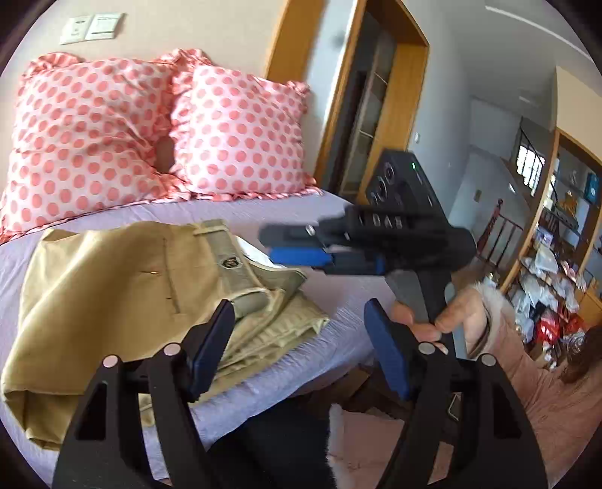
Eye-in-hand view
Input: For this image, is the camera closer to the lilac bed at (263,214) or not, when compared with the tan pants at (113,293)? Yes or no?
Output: No
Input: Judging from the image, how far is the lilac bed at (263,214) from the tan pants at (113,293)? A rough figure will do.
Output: I get 0.36 metres.
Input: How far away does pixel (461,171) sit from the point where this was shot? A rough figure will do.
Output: I'd estimate 3.60 metres.
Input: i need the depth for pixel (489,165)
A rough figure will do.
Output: Roughly 3.23 metres from the viewpoint.
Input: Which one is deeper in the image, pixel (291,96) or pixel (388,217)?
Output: Pixel (291,96) is the farther one.
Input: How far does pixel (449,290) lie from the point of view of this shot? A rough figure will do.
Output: 0.17 metres, roughly.
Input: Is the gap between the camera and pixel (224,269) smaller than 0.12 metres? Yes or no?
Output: No
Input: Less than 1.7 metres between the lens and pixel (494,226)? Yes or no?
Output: No
